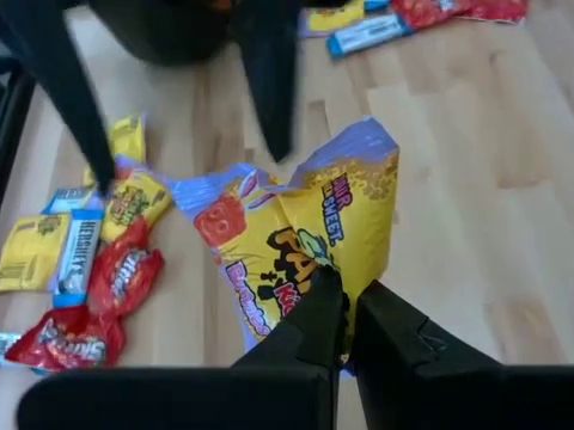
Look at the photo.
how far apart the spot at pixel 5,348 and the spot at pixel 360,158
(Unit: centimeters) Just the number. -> 37.6
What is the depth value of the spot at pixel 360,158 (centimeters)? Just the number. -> 9.3
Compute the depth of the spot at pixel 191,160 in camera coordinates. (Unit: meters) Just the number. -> 0.404
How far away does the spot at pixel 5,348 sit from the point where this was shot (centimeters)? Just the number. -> 33.8
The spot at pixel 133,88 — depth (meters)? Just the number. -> 0.474
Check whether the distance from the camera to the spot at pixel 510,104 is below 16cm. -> no
